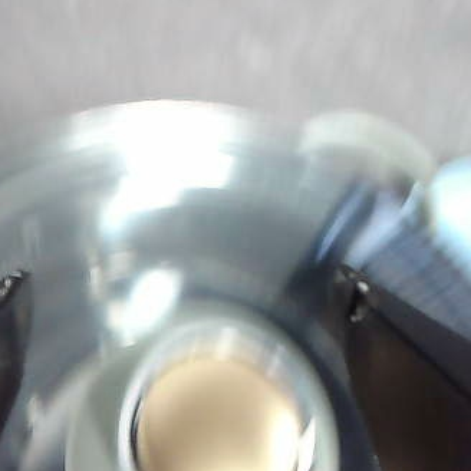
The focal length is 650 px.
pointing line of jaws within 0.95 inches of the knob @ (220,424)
no
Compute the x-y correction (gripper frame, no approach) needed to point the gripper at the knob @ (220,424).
right 0.4 inches and down 1.7 inches
